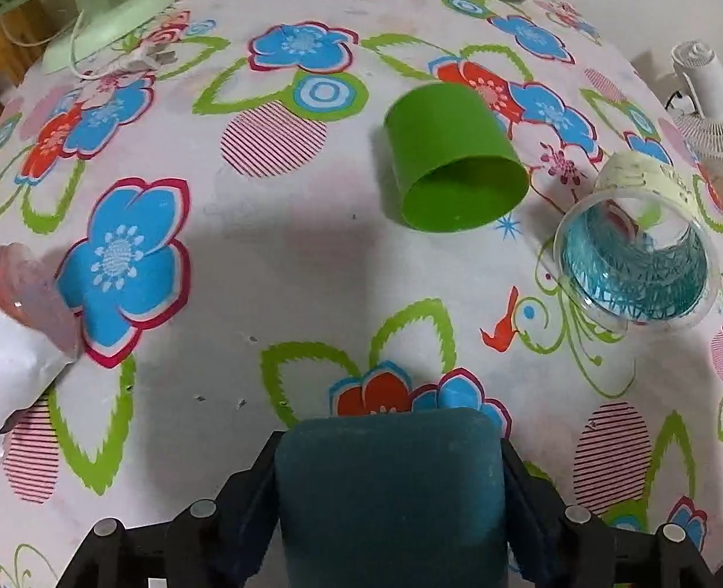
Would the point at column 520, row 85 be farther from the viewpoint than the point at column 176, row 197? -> yes
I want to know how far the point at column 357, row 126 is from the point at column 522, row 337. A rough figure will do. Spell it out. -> one hundred thirty-two millimetres
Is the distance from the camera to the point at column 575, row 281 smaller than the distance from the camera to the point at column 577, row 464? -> no
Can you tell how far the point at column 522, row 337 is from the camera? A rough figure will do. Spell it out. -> one hundred forty-one millimetres
